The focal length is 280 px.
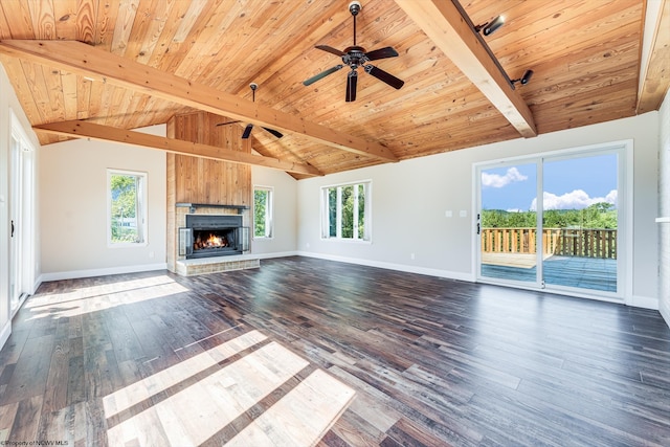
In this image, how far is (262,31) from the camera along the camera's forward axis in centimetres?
345

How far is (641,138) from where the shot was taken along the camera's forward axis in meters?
3.71

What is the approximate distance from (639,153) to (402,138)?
131 inches

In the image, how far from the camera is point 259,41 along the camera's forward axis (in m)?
3.66

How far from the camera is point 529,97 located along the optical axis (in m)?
3.88

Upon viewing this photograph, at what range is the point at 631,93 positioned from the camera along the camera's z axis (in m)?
3.46

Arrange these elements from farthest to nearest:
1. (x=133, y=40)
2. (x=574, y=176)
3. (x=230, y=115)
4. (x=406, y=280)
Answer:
(x=406, y=280) > (x=574, y=176) > (x=230, y=115) > (x=133, y=40)

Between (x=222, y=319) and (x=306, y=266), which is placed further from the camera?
(x=306, y=266)

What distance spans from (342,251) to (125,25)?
6196mm

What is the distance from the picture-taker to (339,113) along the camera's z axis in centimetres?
533

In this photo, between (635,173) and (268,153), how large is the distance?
24.7 ft

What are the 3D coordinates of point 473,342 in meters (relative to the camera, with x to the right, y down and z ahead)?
(1.29, 1.11, 2.64)

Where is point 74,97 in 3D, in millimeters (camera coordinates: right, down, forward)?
(-3306, -1596, 3619)

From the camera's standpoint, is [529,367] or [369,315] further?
[369,315]

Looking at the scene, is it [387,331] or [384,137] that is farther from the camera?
[384,137]

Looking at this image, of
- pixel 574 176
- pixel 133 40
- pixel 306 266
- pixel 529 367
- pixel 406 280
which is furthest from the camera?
pixel 306 266

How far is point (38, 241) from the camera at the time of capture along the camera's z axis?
4820mm

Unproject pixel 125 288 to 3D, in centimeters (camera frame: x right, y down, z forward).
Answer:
(-345, 107, 468)

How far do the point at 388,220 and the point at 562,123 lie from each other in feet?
11.6

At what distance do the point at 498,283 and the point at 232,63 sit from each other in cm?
553

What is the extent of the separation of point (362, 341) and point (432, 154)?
4.40m

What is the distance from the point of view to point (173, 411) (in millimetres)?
1677

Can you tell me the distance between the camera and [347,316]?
11.1ft
